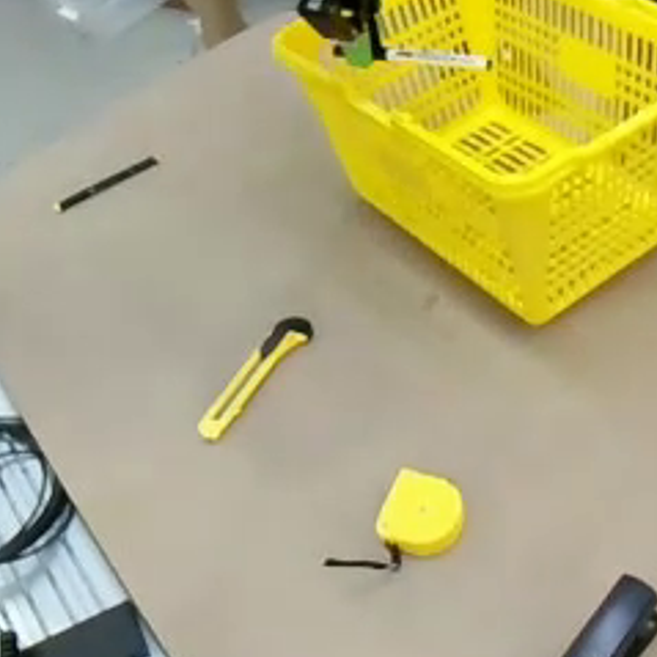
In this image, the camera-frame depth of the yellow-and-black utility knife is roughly 86cm.
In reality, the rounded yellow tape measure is 6cm wide.
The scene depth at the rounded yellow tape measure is 71cm.
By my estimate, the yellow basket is 72cm from the camera.
